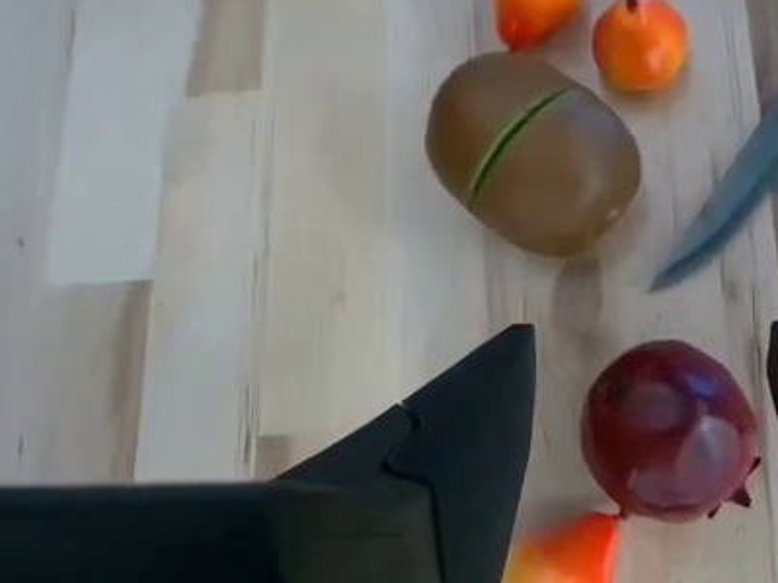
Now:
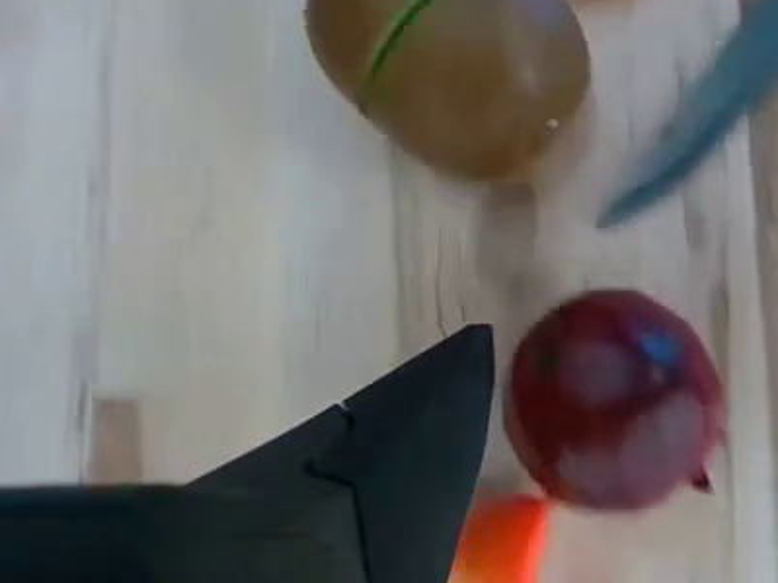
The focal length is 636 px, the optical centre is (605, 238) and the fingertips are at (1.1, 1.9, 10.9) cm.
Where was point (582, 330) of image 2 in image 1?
[639, 373]
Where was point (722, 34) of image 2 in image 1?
[747, 128]
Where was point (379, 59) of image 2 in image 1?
[482, 173]
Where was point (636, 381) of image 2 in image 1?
[684, 414]
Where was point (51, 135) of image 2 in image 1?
[226, 230]
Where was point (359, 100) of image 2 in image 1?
[467, 201]
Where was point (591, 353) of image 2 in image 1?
[648, 392]
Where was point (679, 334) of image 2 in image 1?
[718, 375]
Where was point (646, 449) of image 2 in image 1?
[694, 470]
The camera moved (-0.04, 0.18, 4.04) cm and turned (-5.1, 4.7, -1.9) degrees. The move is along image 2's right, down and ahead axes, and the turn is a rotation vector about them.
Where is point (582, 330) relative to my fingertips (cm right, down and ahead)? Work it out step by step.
In image 1: (639, 373)
Lens distortion: small
Corrected for the turn = (639, 373) rotated by (5.1, -4.7, 1.9) degrees = (583, 315)
Disparity in y = 315 - 330 = -15 px
Pixels from centre = 315 - 238 = 77 px
Depth = (focal length * move down - pixels from centre * move ahead) / disparity = (636 * 0.18 - 77 * 4.04) / (-15) = (114.48 - 311.08) / (-15) = -196.6 / (-15) = 13.1 cm
Right of the camera = (x - centre x) * depth / focal length = (582 - 605) * 13.1 / 636 = -0.5 cm
Down from the camera = (y - centre y) * depth / focal length = (330 - 238) * 13.1 / 636 = 1.9 cm
Offset = (right, down, depth) - fingertips = (-0.5, 1.9, 13.1) - (1.1, 1.9, 10.9) = (-1.6, 0.0, 2.2) cm
Between the fingers? no
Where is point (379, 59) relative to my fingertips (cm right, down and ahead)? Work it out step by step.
In image 1: (482, 173)
Lens distortion: small
Corrected for the turn = (482, 173) rotated by (5.1, -4.7, 1.9) degrees = (428, 108)
Disparity in x = 428 - 379 = 49 px
Pixels from centre = 428 - 605 = -177 px
Depth = (focal length * move right - pixels from centre * move ahead) / disparity = (636 * (-0.04) - (-177) * 4.04) / 49 = (-25.44 - (-715.08)) / 49 = 689.64 / 49 = 14.1 cm
Right of the camera = (x - centre x) * depth / focal length = (379 - 605) * 14.1 / 636 = -5.0 cm
Down from the camera = (y - centre y) * depth / focal length = (59 - 238) * 14.1 / 636 = -4.0 cm
Offset = (right, down, depth) - fingertips = (-5.0, -4.0, 14.1) - (1.1, 1.9, 10.9) = (-6.1, -5.9, 3.2) cm
Between the fingers? no
